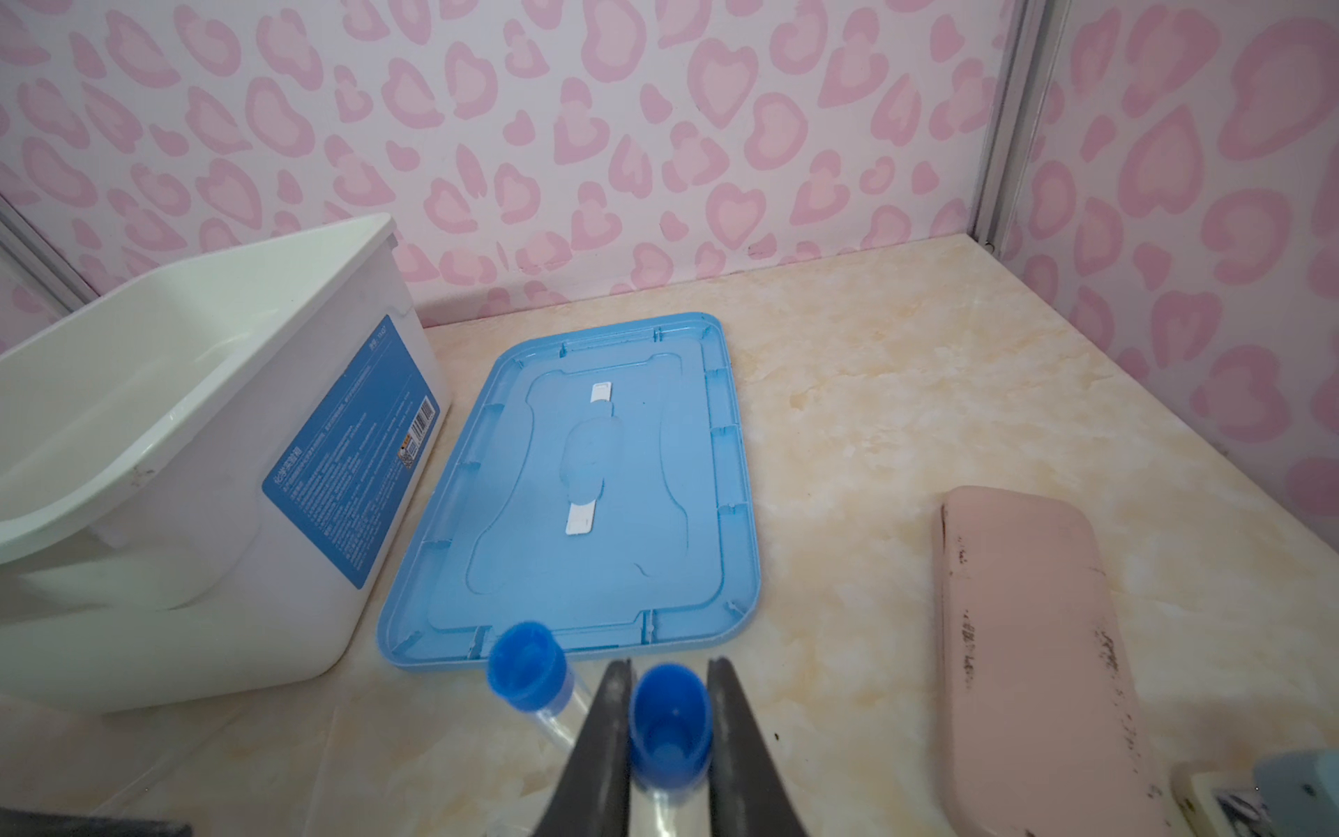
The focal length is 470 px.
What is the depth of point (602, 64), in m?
0.49
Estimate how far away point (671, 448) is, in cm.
37.4
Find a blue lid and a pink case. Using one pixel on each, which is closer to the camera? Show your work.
Blue lid: at (588, 521), depth ≈ 33.7 cm
Pink case: at (1048, 762), depth ≈ 18.0 cm
Depths: 18.0 < 33.7
Closer to the camera: pink case
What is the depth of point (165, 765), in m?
0.27
